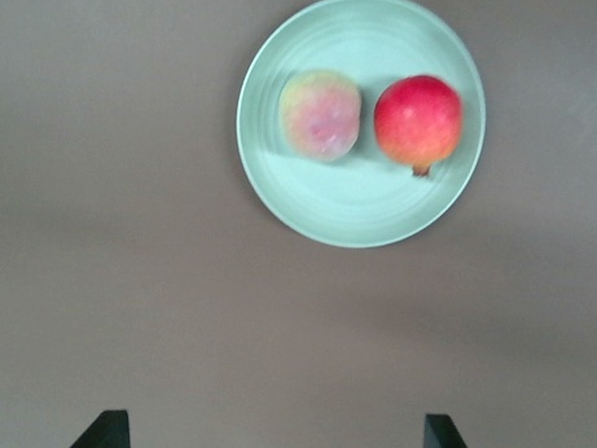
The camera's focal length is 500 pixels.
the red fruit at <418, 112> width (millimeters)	75
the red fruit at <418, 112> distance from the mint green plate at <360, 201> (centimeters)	11.8
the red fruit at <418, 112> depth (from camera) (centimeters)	40.6
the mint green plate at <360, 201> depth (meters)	0.497
